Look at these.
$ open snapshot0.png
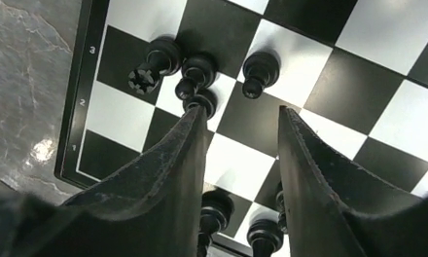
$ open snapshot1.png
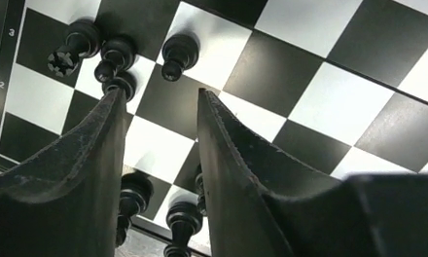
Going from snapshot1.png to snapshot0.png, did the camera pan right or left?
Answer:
Left.
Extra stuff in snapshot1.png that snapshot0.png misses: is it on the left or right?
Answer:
Right.
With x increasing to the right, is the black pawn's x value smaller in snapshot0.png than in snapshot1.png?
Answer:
No.
